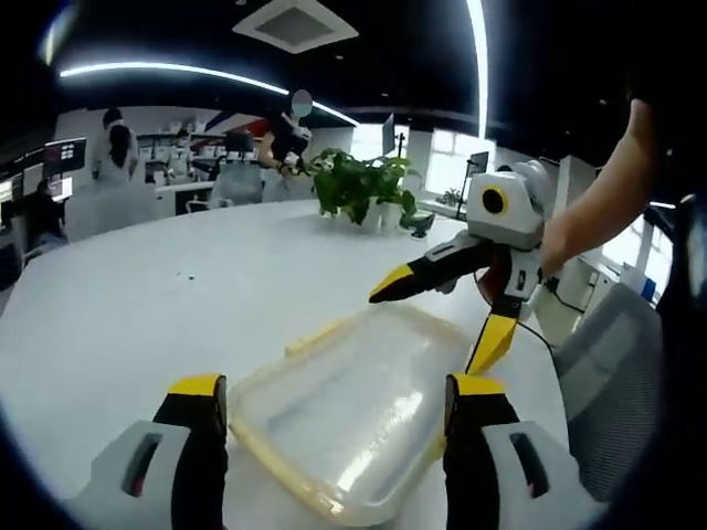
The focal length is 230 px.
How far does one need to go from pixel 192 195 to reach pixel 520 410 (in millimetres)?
3260

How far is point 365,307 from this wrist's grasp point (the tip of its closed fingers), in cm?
21.8

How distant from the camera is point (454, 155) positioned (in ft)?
15.26

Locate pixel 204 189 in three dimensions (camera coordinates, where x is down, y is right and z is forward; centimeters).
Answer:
(-100.9, -181.4, 251.2)

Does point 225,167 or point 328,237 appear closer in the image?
point 328,237

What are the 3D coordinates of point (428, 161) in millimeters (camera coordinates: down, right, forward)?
(-2578, 2013, 5047)

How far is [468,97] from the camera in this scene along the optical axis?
303.8cm

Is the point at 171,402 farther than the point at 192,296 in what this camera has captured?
No

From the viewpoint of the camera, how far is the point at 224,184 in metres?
2.08

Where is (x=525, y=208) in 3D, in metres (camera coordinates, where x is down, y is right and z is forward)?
(-0.051, 0.155, 0.153)

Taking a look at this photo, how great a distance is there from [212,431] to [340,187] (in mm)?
698

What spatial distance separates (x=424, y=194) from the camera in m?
5.29

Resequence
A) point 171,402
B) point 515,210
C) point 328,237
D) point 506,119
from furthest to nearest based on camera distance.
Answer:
point 506,119 → point 328,237 → point 515,210 → point 171,402

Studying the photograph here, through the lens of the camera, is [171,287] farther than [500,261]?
Yes

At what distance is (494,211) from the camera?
0.18m

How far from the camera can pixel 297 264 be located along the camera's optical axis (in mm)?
457

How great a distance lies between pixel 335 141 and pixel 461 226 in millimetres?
5322

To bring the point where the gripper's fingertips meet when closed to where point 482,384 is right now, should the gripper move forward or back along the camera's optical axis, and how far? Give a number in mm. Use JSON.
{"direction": "back", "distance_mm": 37}

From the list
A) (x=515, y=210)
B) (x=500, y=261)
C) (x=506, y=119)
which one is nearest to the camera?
(x=515, y=210)

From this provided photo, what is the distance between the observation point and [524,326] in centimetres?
32.2

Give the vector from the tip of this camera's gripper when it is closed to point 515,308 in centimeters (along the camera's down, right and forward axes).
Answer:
(-2.1, 12.3, 0.8)

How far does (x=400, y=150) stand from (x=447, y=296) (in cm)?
215.8

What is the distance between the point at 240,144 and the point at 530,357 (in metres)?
4.46

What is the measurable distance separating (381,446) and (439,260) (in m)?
0.18

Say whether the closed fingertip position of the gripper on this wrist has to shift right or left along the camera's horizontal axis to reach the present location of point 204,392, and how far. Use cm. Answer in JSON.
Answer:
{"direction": "left", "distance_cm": 5.7}

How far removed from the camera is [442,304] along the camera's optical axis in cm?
38.1

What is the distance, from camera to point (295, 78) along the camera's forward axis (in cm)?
322.3
